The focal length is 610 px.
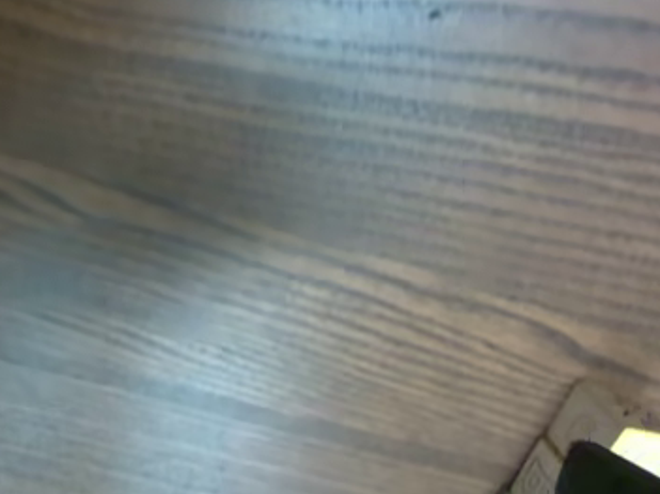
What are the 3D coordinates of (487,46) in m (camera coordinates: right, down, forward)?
(0.047, -0.062, 0.200)

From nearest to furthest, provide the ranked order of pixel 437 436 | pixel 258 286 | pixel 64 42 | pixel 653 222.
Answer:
pixel 64 42 → pixel 258 286 → pixel 653 222 → pixel 437 436

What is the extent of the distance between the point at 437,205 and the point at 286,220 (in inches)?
2.04

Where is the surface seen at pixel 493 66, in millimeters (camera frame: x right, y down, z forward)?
(50, -56, 203)

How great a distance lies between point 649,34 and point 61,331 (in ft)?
0.714

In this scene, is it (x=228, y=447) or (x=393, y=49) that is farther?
(x=228, y=447)

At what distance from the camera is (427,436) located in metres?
0.259

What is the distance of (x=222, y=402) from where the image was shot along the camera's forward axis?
0.234m

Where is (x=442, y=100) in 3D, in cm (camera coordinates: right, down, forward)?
(3.5, -4.7, 20.4)

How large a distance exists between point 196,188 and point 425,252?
8.4 centimetres

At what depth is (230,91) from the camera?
18.9cm

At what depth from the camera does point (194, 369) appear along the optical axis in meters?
0.226

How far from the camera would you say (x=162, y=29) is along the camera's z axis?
17.8 cm

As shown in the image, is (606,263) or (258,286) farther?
(606,263)

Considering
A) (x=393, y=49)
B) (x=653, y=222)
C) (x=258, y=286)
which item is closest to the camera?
(x=393, y=49)

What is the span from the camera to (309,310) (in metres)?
0.225

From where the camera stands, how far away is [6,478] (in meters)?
0.230

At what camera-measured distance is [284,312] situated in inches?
8.79

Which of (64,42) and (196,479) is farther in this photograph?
(196,479)

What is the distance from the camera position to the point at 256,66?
0.188m

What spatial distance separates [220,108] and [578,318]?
0.156 m

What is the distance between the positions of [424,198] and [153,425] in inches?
5.28

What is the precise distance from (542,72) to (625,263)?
8.1cm
